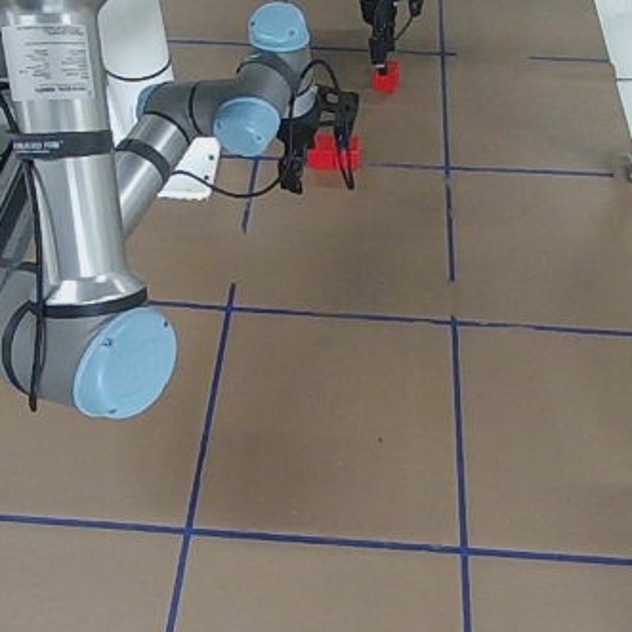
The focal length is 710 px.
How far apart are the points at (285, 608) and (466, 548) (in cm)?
26.9
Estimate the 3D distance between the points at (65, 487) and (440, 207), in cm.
85.5
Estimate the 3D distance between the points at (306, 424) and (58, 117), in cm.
63.0
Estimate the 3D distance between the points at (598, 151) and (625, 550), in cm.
86.4
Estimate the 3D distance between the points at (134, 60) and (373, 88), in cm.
59.0
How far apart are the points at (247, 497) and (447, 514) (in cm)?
29.8
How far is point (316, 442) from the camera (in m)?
1.104
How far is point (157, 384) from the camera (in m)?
0.739
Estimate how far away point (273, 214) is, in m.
1.391
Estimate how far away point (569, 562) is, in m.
0.998
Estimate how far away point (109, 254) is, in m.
0.687
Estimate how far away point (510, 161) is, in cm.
148.6
